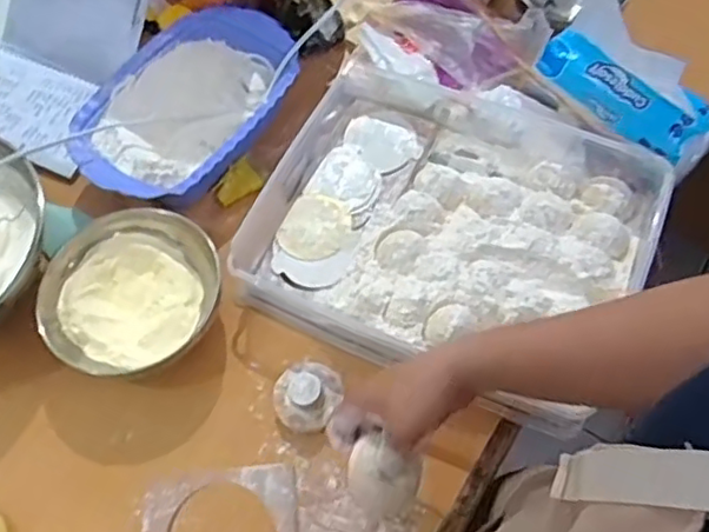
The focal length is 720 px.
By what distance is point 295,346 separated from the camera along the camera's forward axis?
0.69 m

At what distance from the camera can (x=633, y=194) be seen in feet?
2.41

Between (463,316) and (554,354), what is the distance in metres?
0.17

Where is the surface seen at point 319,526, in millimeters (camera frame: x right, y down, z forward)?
(-30, 225, 622)

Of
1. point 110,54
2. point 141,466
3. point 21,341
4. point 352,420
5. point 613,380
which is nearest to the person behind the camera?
point 613,380

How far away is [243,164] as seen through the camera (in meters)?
0.79

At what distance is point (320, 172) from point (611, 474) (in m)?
0.53

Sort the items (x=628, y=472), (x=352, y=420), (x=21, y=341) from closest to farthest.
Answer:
(x=628, y=472) < (x=352, y=420) < (x=21, y=341)

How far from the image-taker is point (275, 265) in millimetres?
715

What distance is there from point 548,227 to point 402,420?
0.29m

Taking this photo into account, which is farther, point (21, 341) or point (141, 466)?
point (21, 341)

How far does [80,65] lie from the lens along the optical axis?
2.849 feet

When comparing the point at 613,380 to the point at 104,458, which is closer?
the point at 613,380

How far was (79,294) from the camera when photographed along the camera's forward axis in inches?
27.35

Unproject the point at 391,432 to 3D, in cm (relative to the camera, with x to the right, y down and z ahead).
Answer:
(2.6, 11.8, 51.0)

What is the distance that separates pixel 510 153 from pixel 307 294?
10.51 inches

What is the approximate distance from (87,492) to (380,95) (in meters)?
0.50

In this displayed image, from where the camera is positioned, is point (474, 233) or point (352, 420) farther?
point (474, 233)

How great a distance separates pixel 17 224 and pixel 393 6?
0.47 meters

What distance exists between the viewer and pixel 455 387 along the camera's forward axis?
0.50m

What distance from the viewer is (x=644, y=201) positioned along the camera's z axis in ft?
2.37

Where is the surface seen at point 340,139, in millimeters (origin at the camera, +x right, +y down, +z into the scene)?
(-15, -136, 774)

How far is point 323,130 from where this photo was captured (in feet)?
2.63
